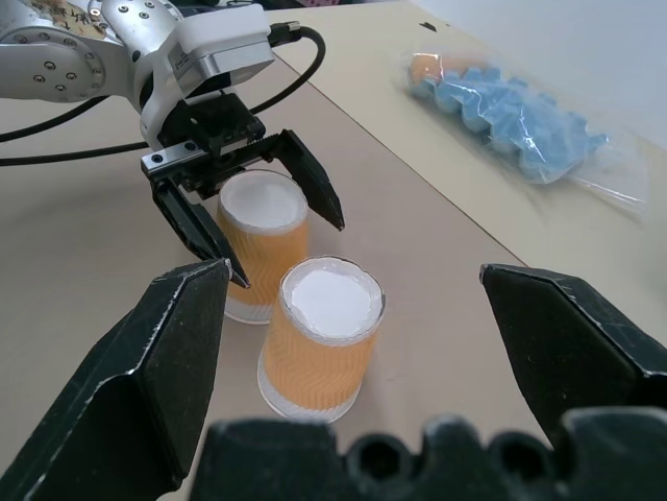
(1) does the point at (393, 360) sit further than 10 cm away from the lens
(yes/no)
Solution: yes
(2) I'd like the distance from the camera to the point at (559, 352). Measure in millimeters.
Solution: 72 mm
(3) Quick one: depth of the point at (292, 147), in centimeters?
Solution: 27.8 cm
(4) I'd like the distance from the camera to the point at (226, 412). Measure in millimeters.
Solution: 234 mm
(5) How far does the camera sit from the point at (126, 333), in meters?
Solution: 0.062 m
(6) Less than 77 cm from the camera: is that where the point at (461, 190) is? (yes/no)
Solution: yes
